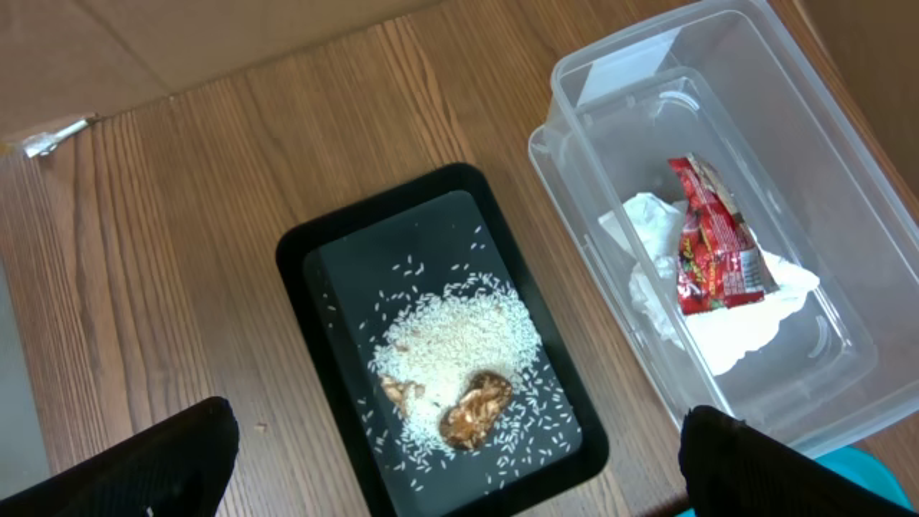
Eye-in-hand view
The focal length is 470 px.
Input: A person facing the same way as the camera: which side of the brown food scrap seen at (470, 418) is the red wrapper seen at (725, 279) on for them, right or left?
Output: Right.
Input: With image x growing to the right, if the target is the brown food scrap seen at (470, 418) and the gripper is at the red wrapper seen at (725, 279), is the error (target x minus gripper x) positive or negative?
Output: Negative.
